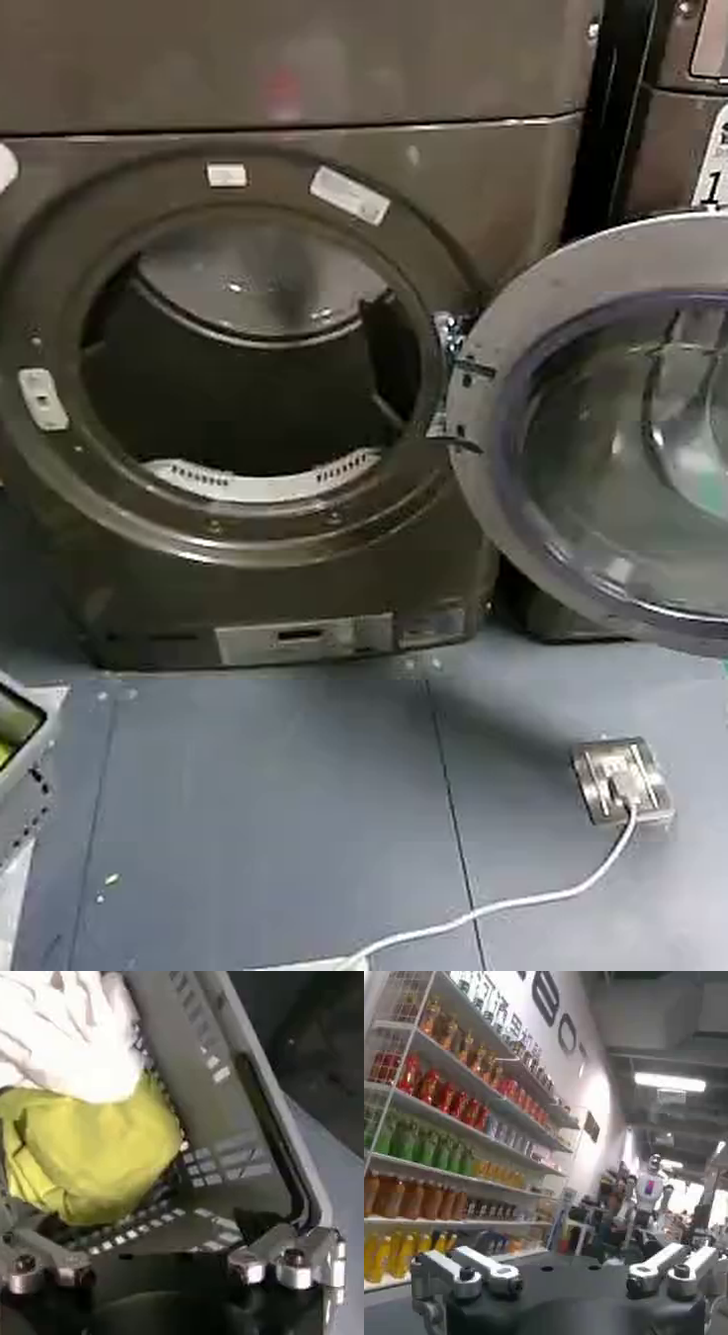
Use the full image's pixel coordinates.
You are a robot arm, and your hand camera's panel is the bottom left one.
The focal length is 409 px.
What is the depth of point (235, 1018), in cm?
34.9
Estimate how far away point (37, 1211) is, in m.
0.486
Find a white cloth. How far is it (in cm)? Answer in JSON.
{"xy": [51, 1020], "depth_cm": 45.3}
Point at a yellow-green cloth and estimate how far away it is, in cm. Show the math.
Position in the image: (89, 1145)
Endpoints: (5, 1163), (180, 1142)
Span in pixels = √((180 − 5)² + (1163 − 1142)²) = 176 px
Actual span ≈ 20.0 cm
Depth = focal length × actual span ÷ span in pixels = 409 × 20.0 ÷ 176 = 46.5 cm
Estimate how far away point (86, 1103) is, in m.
0.452
